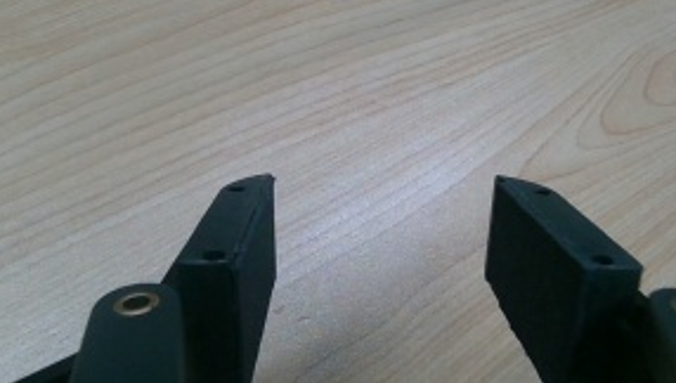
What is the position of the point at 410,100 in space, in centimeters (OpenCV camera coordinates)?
(2.6, -3.3, 18.3)

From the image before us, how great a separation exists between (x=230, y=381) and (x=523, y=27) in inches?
7.78

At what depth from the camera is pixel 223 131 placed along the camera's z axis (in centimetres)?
16.5

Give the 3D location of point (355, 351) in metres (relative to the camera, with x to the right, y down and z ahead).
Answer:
(0.004, 0.040, 0.128)

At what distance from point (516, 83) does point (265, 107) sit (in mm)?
96

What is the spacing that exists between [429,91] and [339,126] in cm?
3.9

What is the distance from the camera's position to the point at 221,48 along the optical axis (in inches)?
7.41

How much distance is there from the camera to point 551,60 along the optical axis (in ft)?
0.677

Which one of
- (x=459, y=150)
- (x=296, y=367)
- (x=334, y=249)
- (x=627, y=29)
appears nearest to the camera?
(x=296, y=367)

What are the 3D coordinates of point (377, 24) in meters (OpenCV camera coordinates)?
(0.016, -0.068, 0.207)

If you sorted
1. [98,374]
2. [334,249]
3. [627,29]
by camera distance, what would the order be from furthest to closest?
[627,29] → [334,249] → [98,374]

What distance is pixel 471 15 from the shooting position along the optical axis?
21.8 cm

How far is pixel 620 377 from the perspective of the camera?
72mm

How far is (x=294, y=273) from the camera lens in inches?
5.45

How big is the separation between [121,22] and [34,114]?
52mm

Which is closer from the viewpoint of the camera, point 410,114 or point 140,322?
point 140,322

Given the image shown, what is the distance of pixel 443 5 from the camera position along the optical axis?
0.725ft

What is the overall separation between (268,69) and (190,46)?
3.1 cm

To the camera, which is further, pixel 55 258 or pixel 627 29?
pixel 627 29

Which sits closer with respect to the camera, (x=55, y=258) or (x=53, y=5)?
(x=55, y=258)

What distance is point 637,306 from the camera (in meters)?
0.070

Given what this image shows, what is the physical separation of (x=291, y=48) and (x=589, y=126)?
11.3cm

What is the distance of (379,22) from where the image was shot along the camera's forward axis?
20.8cm
